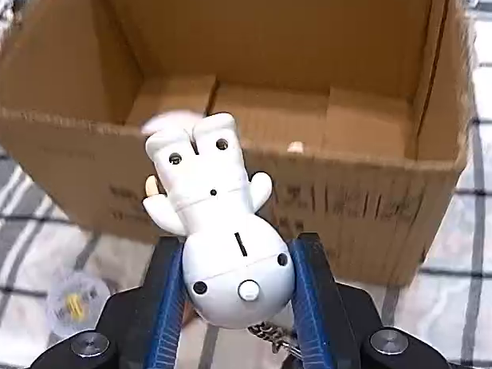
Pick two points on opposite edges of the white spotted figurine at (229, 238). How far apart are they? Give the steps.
True size ≈ 4.8 cm
Opposite edges: (174, 128), (269, 318)
Apparent size = √((269 − 174)² + (318 − 128)²) = 212 px
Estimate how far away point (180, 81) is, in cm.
39.7
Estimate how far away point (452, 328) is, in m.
0.258
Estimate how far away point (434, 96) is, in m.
0.271
